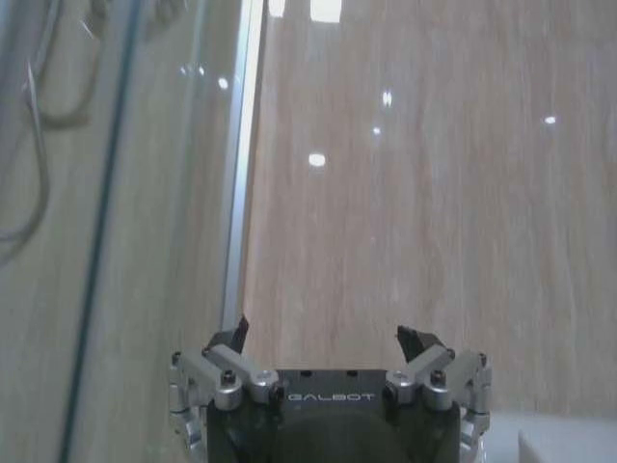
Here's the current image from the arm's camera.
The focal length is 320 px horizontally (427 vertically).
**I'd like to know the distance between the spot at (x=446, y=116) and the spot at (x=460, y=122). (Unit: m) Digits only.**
0.023

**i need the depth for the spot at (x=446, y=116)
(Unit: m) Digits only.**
0.513

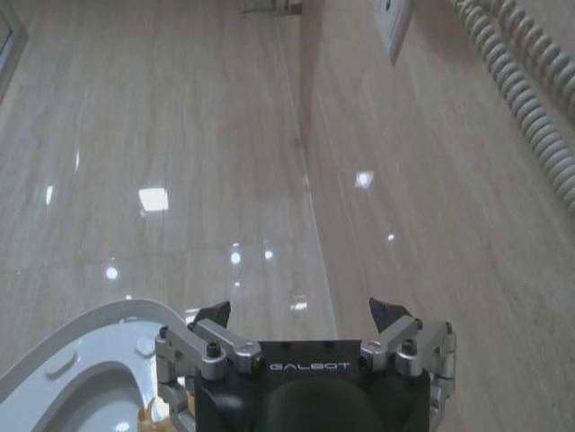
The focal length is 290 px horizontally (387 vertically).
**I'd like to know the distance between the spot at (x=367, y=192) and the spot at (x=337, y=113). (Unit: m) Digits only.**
0.204

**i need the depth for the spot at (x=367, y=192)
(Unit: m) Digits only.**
0.564

